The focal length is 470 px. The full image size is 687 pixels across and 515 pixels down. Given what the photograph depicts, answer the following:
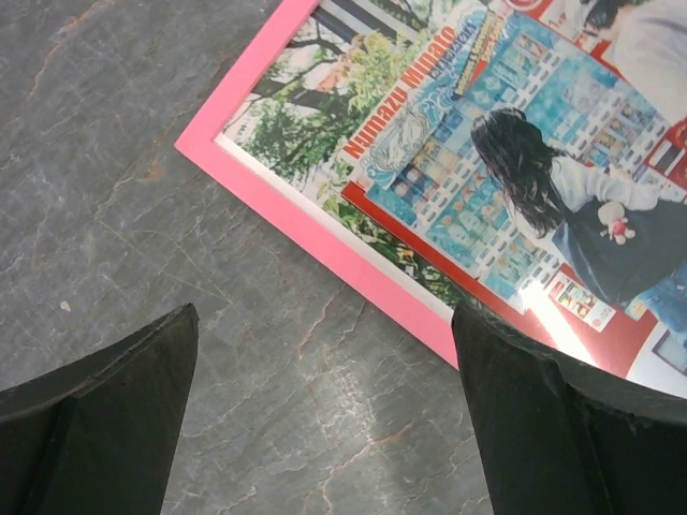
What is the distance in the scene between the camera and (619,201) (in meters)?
0.31

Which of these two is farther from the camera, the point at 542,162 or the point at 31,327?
the point at 31,327

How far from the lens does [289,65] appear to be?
0.34 meters

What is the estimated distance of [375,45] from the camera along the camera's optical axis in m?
0.34

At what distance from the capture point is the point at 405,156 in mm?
326

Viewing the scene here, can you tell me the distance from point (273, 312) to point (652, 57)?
0.31 m

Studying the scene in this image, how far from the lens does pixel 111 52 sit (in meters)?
0.37

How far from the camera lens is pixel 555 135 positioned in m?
0.32

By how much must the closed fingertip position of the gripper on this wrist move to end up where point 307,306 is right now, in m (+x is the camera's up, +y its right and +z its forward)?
(-0.016, -0.021, 0.186)

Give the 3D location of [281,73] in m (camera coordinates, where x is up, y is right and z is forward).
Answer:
(0.135, -0.046, 0.340)

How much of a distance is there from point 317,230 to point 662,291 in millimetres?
228

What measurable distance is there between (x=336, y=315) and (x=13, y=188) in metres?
0.28

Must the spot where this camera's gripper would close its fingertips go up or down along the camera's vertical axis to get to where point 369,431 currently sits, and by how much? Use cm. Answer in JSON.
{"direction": "down", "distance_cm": 10.3}

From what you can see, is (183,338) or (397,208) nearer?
(183,338)

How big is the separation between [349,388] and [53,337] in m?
0.24

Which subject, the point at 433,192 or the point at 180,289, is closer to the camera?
the point at 433,192

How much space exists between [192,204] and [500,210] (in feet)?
0.73

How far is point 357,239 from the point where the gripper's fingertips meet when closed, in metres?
0.18

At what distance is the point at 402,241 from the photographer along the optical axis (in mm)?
321

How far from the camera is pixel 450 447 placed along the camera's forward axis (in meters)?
0.32

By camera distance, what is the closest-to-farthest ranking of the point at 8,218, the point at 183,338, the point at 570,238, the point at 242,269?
the point at 183,338 → the point at 570,238 → the point at 242,269 → the point at 8,218

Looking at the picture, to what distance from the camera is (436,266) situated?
1.042 ft

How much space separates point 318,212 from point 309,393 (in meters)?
0.13

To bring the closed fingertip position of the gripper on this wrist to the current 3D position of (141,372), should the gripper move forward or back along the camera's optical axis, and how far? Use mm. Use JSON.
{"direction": "back", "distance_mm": 46}

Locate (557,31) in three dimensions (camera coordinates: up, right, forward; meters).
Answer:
(0.156, 0.147, 0.322)

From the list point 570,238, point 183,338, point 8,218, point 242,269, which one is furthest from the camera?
point 8,218

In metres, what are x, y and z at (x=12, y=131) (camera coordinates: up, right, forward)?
(0.104, -0.274, 0.376)
